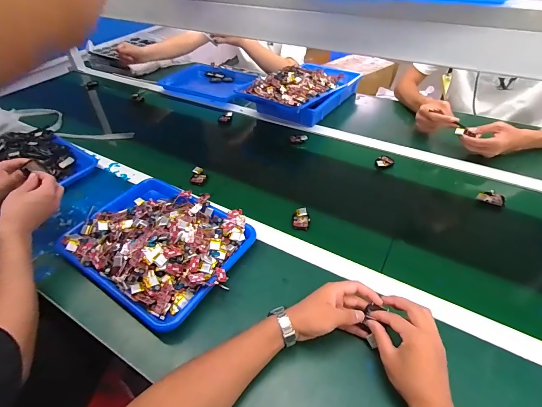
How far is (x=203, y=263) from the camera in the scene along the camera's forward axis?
20.90 inches

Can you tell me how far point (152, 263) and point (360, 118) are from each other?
0.835 meters

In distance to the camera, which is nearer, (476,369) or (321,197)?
(476,369)

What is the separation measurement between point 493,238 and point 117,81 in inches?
64.98

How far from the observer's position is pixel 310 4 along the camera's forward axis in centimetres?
35.8

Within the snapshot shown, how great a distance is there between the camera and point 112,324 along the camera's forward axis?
0.507 m

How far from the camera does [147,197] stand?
70.2 centimetres

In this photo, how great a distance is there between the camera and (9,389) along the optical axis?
0.427 meters

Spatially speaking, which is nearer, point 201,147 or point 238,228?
point 238,228

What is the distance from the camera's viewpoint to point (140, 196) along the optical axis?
69.8 cm

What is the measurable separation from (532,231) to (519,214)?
0.062 metres

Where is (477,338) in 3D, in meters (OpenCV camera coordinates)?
(0.308, 0.201, 0.457)

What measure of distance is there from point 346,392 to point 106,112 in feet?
5.003

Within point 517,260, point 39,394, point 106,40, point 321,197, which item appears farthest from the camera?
point 106,40

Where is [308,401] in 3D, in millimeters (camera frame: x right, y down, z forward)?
(50, 267, 414)

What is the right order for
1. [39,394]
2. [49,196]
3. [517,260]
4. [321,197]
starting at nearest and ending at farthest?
[39,394] → [49,196] → [321,197] → [517,260]

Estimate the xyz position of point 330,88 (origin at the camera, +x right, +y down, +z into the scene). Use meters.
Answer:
(0.179, -0.346, 0.919)

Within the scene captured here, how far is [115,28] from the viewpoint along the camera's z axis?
52.70 inches

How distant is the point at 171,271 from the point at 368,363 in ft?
1.110

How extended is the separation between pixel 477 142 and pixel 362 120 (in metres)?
0.387

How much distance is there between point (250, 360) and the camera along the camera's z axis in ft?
1.359

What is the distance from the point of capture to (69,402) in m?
0.533

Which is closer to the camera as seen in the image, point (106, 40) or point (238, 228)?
point (238, 228)
